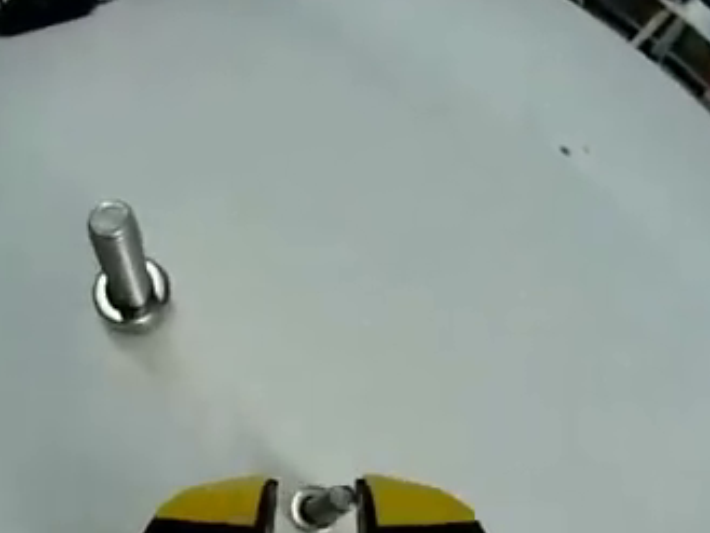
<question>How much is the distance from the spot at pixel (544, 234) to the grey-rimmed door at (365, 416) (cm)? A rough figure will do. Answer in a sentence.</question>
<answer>I don't see the grey-rimmed door anywhere in the frame.</answer>
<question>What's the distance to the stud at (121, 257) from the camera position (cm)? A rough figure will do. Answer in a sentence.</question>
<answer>The distance from the camera to the stud at (121, 257) is 15 cm.</answer>
